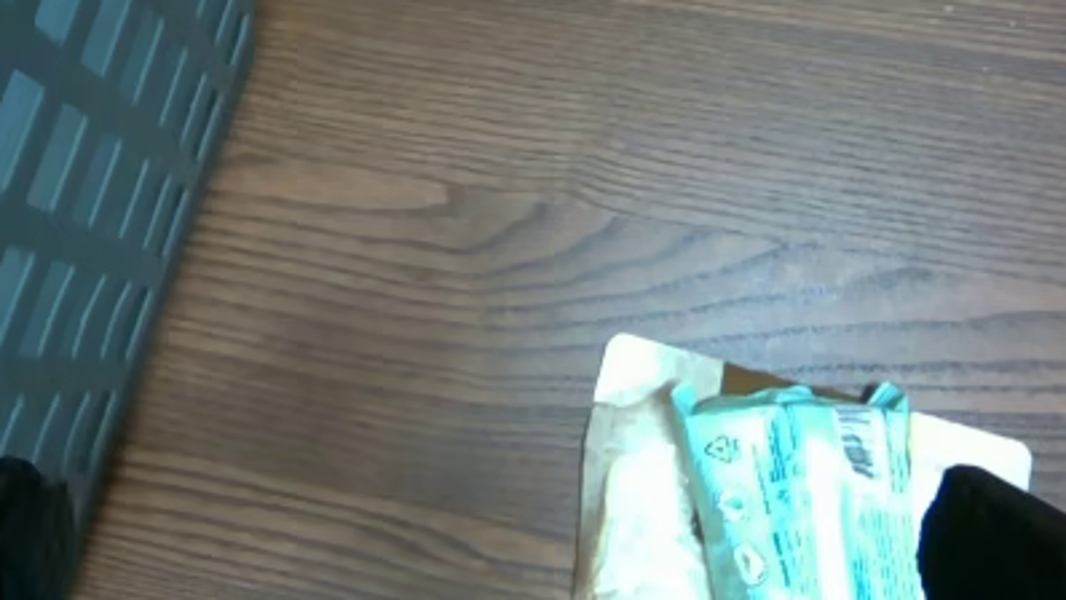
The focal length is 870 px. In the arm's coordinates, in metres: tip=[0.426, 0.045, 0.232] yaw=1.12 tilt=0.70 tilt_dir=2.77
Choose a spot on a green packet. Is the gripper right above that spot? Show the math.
Green packet: at (799, 456)
Where the gripper would land: (506, 449)
Gap right in the picture ≈ 0.097 m
Gap up in the picture ≈ -0.001 m
Picture right, in the arm's axes = (cos(yaw), sin(yaw)) = (cos(1.12), sin(1.12)) = (0.436, 0.900)
Picture up, in the arm's axes = (-sin(yaw), cos(yaw)) = (-0.900, 0.436)
Move = gap right * picture right + gap up * picture up = 0.097 * (0.436, 0.900) + (-0.001) * (-0.900, 0.436) = (0.043, 0.087) m
New position = tip + move = (0.426, 0.045) + (0.043, 0.087) = (0.469, 0.132) m
Distance to move = sqrt(0.043^2 + 0.087^2) = 0.097 m
Lined up (within 0.02 m)? 0.097 >= 0.02, so no
